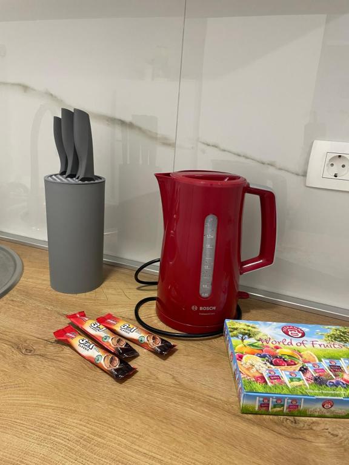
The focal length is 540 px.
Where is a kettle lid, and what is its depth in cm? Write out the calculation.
Pixel: (208, 178)
Edges: (170, 175), (246, 180)
Apparent span = sqrt((246 - 170)**2 + (180 - 175)**2) = 76 px
Actual span ~ 11.6 cm
Depth = focal length * actual span / apparent span = 540 * 11.6 / 76 = 82.4 cm
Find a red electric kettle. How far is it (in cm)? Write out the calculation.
Pixel: (206, 247)
Edges: (191, 333), (219, 172)
Apparent span = sqrt((219 - 191)**2 + (333 - 172)**2) = 163 px
Actual span ~ 25.0 cm
Depth = focal length * actual span / apparent span = 540 * 25.0 / 163 = 82.8 cm
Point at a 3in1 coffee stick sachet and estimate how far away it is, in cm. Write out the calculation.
Pixel: (94, 353)
Edges: (57, 330), (129, 374)
Apparent span = sqrt((129 - 57)**2 + (374 - 330)**2) = 84 px
Actual span ~ 12.1 cm
Depth = focal length * actual span / apparent span = 540 * 12.1 / 84 = 77.8 cm
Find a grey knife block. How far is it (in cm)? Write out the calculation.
Pixel: (74, 232)
Edges: (73, 179), (77, 293)
Apparent span = sqrt((77 - 73)**2 + (293 - 179)**2) = 114 px
Actual span ~ 19.2 cm
Depth = focal length * actual span / apparent span = 540 * 19.2 / 114 = 90.9 cm
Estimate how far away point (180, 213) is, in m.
0.812
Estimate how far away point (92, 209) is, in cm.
90.2
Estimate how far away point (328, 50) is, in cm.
84.6
